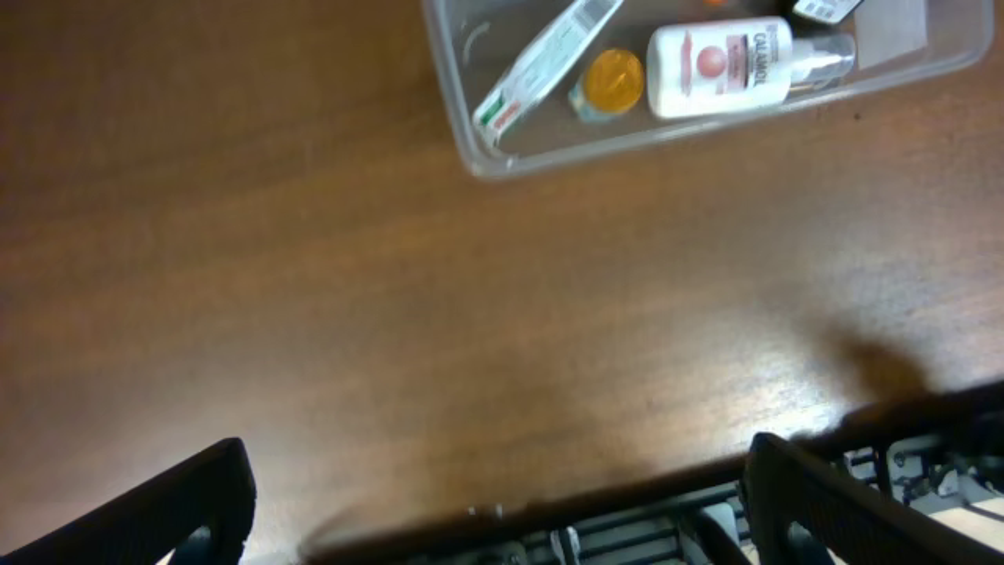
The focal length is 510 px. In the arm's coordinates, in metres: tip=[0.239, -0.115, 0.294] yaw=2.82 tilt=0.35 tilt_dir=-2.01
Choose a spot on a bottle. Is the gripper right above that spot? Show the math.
Bottle: at (727, 65)
Spot straight below the gripper: (485, 286)
Gap right in the image ≈ 0.168 m
Gap up in the image ≈ 0.161 m
Image right, in the arm's axes = (cos(yaw), sin(yaw)) = (cos(2.82), sin(2.82)) = (-0.949, 0.316)
Image up, in the arm's axes = (-sin(yaw), cos(yaw)) = (-0.316, -0.949)
Move = gap right × image right + gap up × image up = 0.168 × (-0.949, 0.316) + 0.161 × (-0.316, -0.949) = (-0.210, -0.100) m
Target = tip + move = (0.239, -0.115) + (-0.210, -0.100) = (0.029, -0.215) m
Length of the move = √((-0.210)² + (-0.100)²) = 0.233 m
Lined up (within 0.02 m)? 0.233 ≥ 0.02, so no
